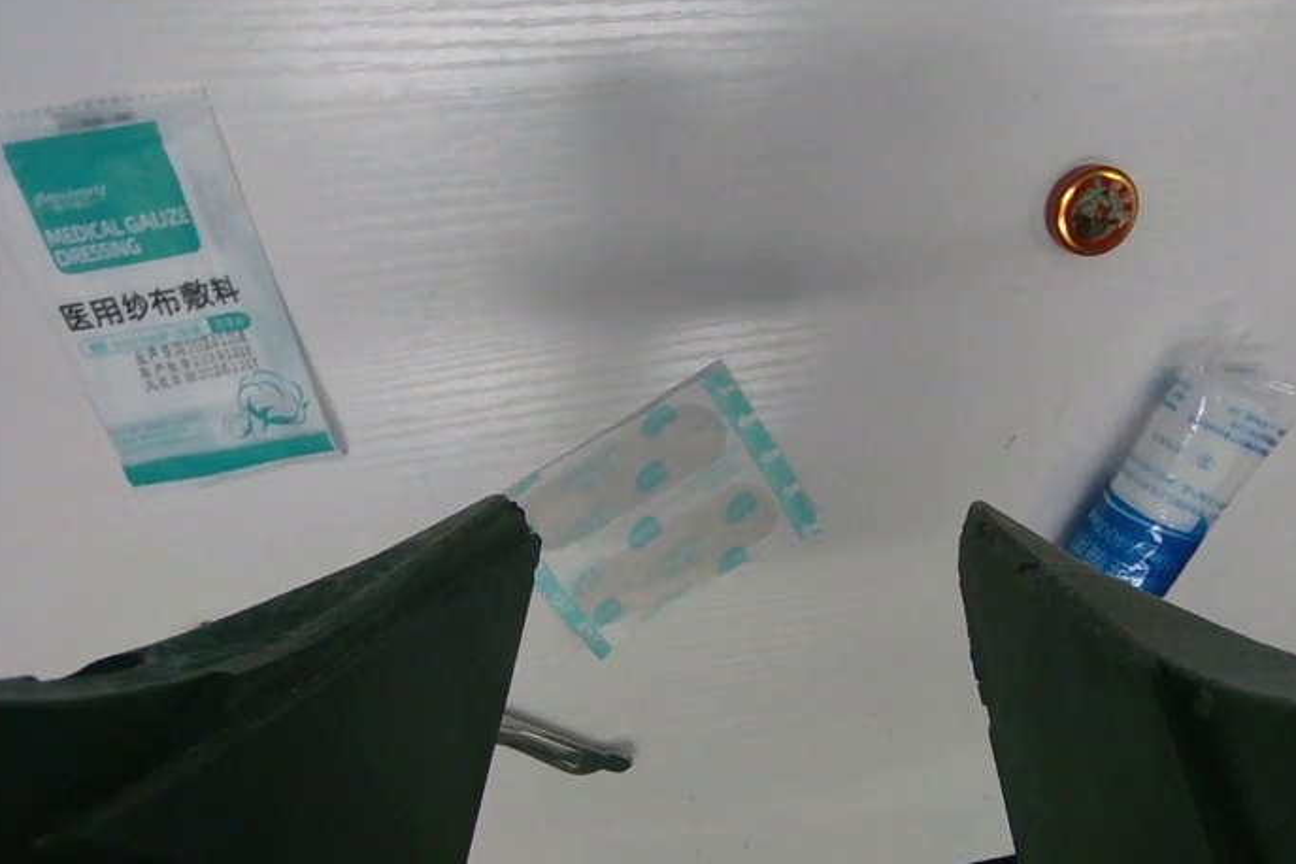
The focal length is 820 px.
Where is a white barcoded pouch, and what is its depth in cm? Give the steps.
Position in the image: (104, 174)
Opposite edges: (71, 104), (211, 475)
Size in the image = sqrt((211 - 71)**2 + (475 - 104)**2) = 397 px
Physical size ~ 9.9 cm
Depth = focal length * physical size / size in the image = 820 * 9.9 / 397 = 20.4 cm
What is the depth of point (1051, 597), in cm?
9.8
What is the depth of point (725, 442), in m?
0.252
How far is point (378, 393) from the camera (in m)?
0.230
